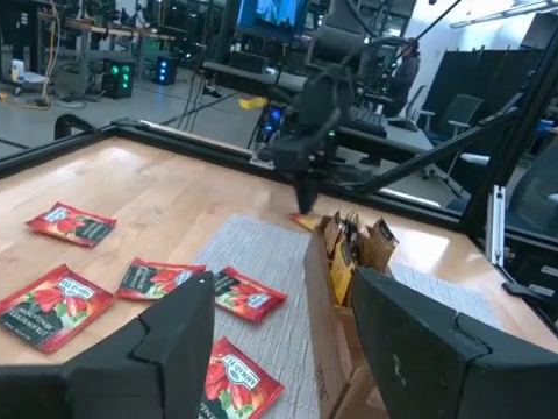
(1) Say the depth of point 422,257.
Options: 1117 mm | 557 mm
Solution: 557 mm
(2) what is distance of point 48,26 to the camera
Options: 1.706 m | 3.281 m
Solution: 3.281 m
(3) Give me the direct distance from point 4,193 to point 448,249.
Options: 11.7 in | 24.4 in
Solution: 24.4 in
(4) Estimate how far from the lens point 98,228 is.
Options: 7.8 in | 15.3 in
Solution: 15.3 in
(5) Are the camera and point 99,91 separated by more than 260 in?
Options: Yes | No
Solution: No
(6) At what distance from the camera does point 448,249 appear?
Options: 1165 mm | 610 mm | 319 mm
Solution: 610 mm
